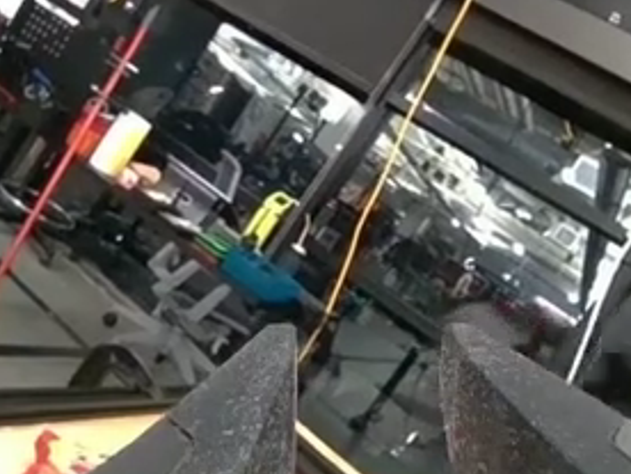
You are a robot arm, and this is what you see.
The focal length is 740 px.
The picture puts the surface at column 51, row 40 at a depth of 238 cm.
The picture puts the surface at column 174, row 58 at a depth of 359 cm.
The picture puts the surface at column 522, row 131 at a depth of 343 cm.
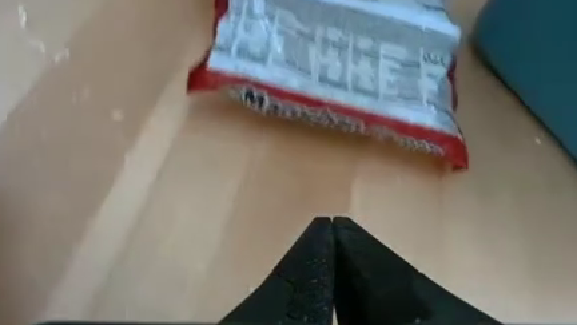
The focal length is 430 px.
The picture puts the surface at column 194, row 141 at a depth of 19 cm.
The picture puts the surface at column 325, row 258 at a depth of 8 cm.
The picture puts the surface at column 243, row 68 at a depth of 18 cm.
